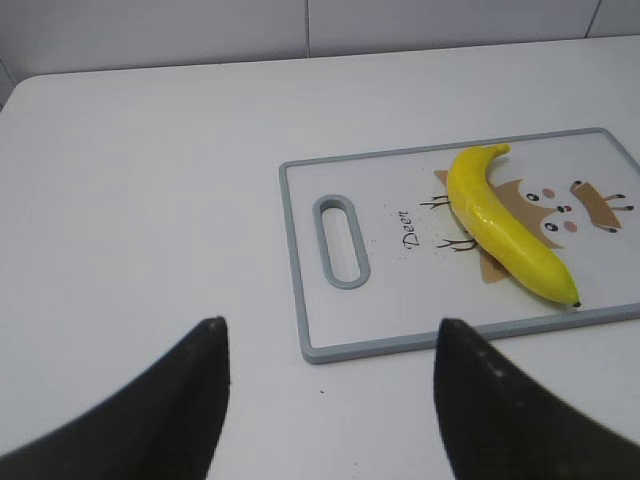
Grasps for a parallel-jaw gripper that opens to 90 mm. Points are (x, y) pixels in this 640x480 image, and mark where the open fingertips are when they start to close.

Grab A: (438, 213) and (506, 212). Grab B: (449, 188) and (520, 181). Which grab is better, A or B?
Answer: A

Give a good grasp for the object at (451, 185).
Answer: [[438, 233], [519, 217]]

